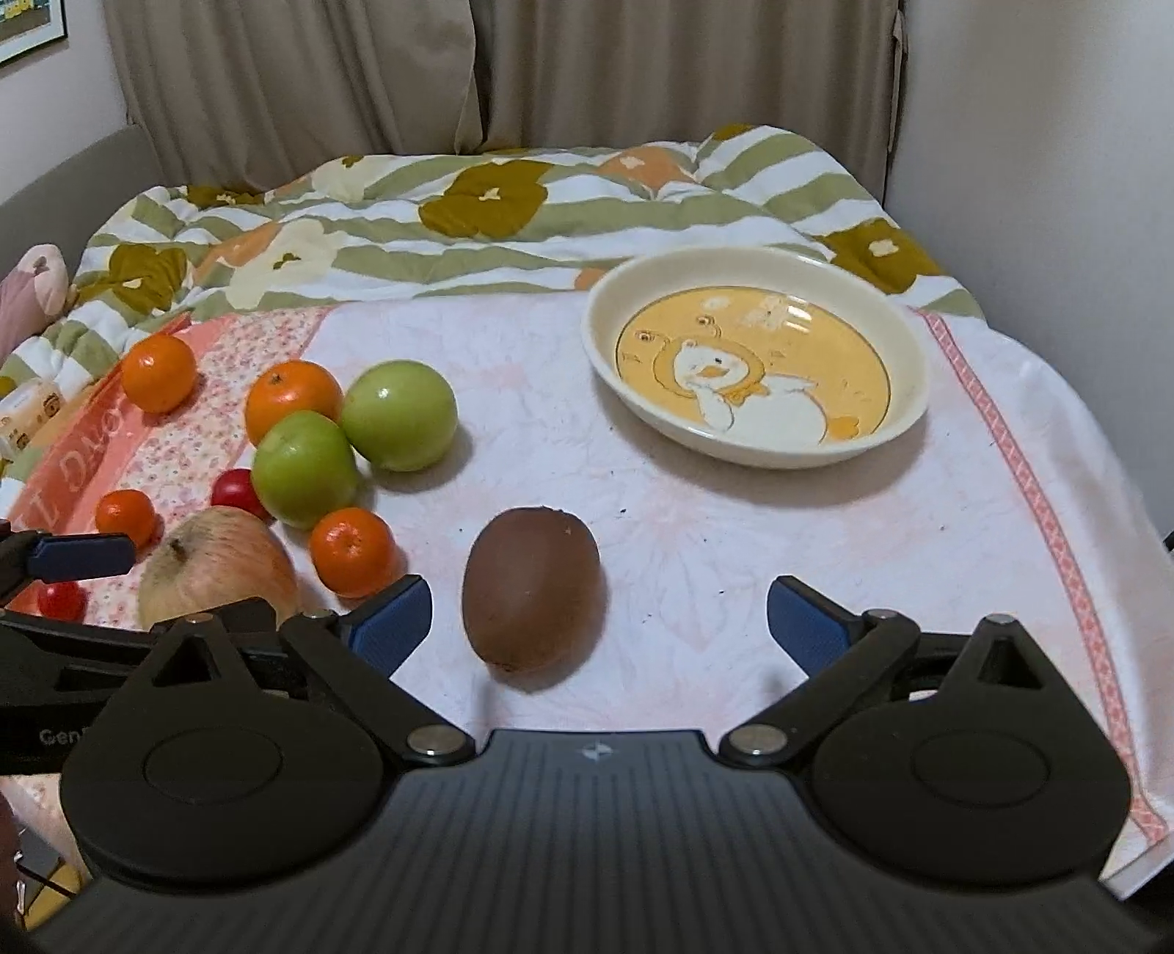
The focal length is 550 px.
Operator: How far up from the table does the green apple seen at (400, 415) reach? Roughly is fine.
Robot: Its top is 0.05 m up.
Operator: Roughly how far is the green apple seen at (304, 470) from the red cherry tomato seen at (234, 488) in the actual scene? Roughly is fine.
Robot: About 0.06 m apart.
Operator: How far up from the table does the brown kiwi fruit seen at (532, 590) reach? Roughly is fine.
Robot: It stands 0.03 m high.
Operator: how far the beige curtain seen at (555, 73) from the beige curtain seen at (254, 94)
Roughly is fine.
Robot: Straight line: 0.87 m.
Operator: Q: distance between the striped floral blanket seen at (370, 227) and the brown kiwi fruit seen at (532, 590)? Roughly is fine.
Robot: I get 0.94 m.
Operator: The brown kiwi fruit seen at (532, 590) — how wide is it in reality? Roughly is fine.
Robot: roughly 0.05 m
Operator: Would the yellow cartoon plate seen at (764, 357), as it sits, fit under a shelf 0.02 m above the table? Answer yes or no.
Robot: No
